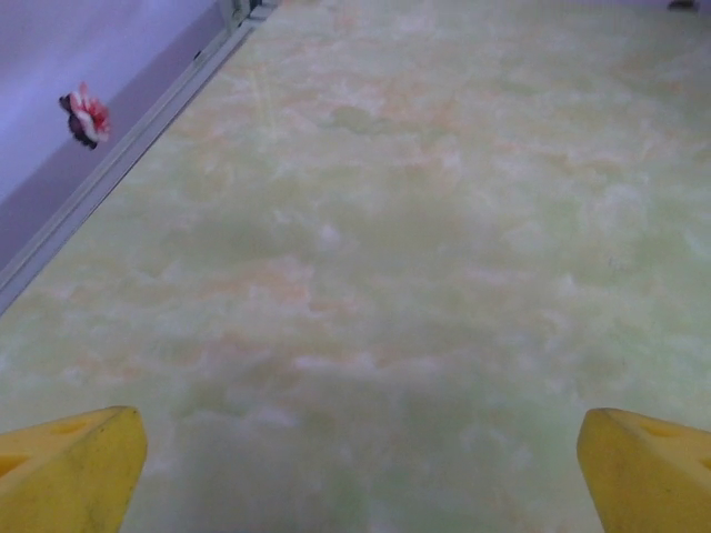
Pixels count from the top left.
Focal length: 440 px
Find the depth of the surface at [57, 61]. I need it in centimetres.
28.4 cm.
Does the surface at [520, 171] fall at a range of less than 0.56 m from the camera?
Yes.
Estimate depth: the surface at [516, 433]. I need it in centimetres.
16.0 cm.
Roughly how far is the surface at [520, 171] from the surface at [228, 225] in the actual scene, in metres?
0.164 m.
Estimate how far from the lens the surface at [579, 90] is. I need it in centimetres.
29.4 cm.
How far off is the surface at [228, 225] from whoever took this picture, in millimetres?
228 mm.
